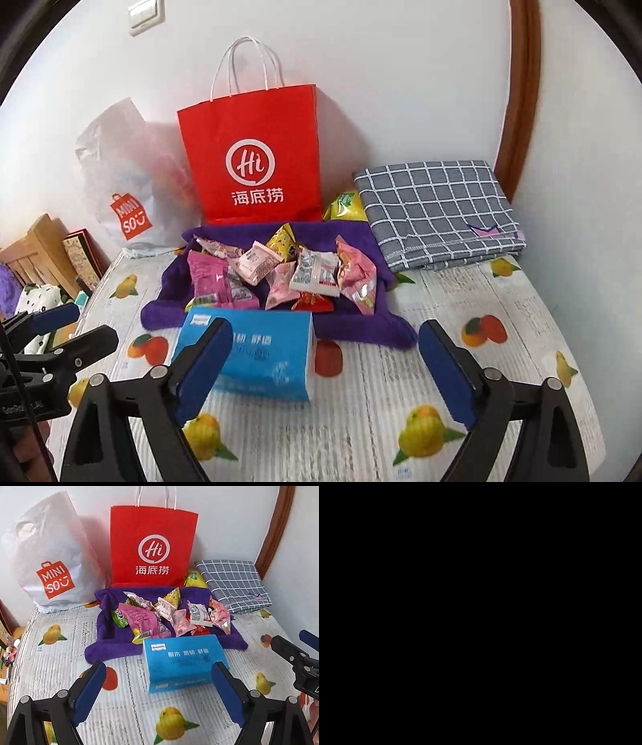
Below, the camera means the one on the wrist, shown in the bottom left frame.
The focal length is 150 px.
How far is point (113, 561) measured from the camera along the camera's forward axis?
1.207 feet

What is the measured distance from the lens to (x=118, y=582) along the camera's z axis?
420 mm

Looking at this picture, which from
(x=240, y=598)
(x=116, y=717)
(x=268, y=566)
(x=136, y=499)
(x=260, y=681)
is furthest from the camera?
(x=268, y=566)

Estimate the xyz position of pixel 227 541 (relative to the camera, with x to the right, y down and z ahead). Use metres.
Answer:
(0.281, -0.309, 0.518)

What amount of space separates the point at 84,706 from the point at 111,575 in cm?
46.3

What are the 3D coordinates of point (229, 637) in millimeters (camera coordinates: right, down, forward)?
(171, 52, 335)

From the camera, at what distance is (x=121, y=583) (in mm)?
424

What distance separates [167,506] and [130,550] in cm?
20.6

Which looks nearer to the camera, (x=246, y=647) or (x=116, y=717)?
(x=116, y=717)

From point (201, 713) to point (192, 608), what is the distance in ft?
0.84

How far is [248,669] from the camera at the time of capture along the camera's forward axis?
0.31m

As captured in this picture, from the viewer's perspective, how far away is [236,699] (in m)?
0.07

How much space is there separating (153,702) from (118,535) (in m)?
0.38

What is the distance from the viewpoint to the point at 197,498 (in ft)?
1.22

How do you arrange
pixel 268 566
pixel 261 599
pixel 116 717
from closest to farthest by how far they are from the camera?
pixel 116 717, pixel 261 599, pixel 268 566

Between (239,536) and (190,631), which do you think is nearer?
(190,631)

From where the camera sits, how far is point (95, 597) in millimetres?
407

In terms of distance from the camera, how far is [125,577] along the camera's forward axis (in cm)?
41.3

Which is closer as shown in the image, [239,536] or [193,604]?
[193,604]

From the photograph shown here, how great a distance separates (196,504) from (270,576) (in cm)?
51.8

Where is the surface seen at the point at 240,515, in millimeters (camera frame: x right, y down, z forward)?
(329, -411, 435)

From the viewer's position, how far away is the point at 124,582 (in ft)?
1.39

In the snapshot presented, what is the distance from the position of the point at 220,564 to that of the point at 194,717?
1.746 ft
